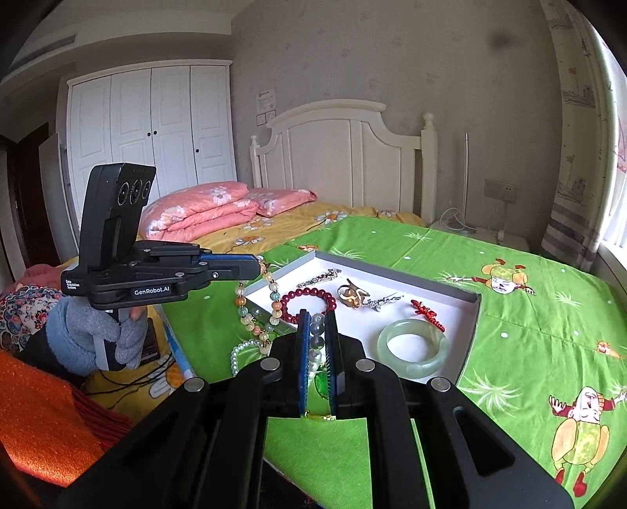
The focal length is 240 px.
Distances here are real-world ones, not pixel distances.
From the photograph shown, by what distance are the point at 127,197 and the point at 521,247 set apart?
3.998ft

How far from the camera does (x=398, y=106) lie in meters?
1.081

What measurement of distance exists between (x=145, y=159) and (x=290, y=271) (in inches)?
83.98

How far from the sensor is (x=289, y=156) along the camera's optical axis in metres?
1.718

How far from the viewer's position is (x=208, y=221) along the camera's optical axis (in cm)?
126.4

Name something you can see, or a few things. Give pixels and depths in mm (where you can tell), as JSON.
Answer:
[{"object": "pale bead necklace", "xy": [316, 345]}, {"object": "green cartoon cloth", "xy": [431, 251], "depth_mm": 469}, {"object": "open white tray", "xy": [468, 313], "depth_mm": 273}]

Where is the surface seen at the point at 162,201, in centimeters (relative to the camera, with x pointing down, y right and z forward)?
(-33.7, -88.0, 116.9)

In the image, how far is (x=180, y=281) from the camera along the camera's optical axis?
5.91 inches

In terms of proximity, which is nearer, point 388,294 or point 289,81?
point 388,294

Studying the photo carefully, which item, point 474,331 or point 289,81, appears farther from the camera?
point 289,81

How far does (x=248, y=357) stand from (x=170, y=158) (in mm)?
2260

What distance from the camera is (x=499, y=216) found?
93.2 centimetres

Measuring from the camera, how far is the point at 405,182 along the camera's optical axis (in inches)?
47.55

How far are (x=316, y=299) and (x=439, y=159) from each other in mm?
1113

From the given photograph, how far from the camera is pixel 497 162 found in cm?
84.3

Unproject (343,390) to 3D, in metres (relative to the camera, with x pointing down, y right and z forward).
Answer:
(0.043, 0.009, 0.070)

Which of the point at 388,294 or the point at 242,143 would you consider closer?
the point at 388,294

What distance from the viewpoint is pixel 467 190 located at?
3.310 feet
